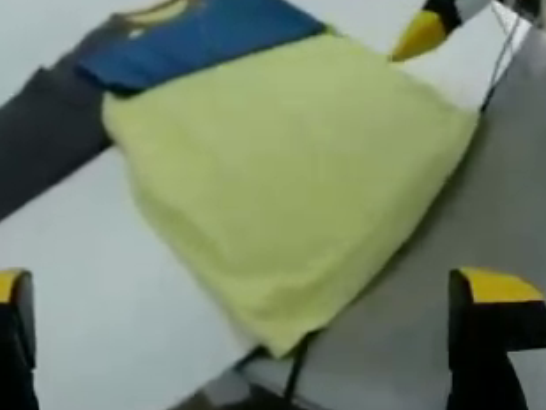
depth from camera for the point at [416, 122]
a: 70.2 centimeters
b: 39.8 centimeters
b
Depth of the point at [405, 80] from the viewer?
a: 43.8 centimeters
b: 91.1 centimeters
a
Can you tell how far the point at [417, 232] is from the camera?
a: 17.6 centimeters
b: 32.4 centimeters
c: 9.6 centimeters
b
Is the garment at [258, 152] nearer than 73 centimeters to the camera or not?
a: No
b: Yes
b
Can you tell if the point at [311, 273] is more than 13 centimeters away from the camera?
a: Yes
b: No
a
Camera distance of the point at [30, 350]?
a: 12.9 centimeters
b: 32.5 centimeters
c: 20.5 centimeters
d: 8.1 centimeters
d
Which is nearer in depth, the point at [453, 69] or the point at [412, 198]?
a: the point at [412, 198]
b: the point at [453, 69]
a
